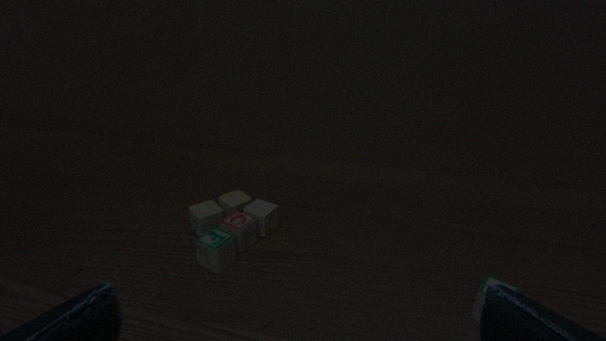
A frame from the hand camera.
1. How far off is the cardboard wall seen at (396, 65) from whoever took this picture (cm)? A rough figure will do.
56
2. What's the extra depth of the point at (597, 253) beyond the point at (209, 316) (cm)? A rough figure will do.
9
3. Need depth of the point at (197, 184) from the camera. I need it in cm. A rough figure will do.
55
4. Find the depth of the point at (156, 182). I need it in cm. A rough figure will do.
55
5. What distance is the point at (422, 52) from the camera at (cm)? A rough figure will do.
54
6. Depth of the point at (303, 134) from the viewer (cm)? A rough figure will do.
64
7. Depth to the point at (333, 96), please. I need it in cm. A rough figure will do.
60
